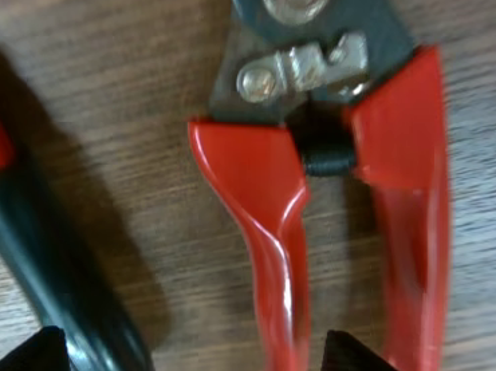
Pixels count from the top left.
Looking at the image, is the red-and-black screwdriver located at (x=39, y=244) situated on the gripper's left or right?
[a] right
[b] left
b
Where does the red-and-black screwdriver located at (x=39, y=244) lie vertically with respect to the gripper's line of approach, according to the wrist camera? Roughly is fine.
19 millimetres up
